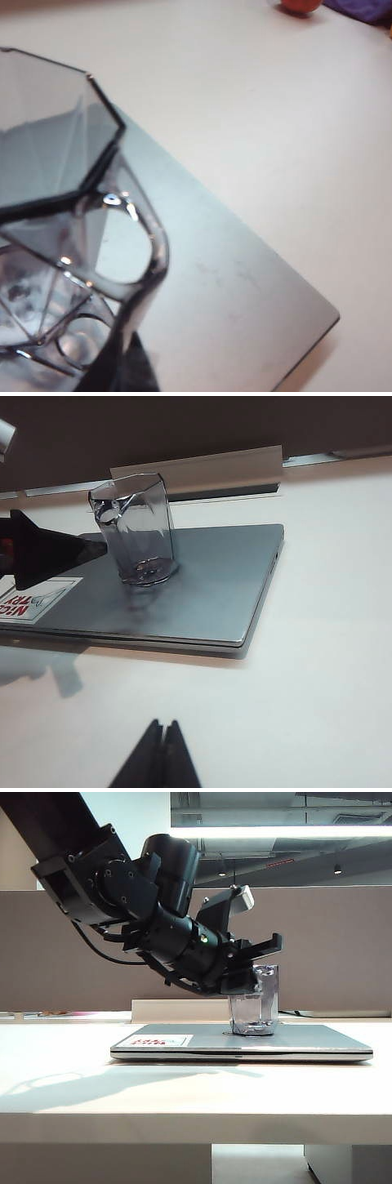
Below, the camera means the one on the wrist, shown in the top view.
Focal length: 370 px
<question>Does the laptop lid at 237,302 lie on the left-hand or right-hand side of the gripper?</question>
<answer>right</answer>
<question>fingertips to the laptop lid at 237,302, forward component along the gripper's axis only in cm? No need to be exact. Digits only.</question>
<answer>8</answer>
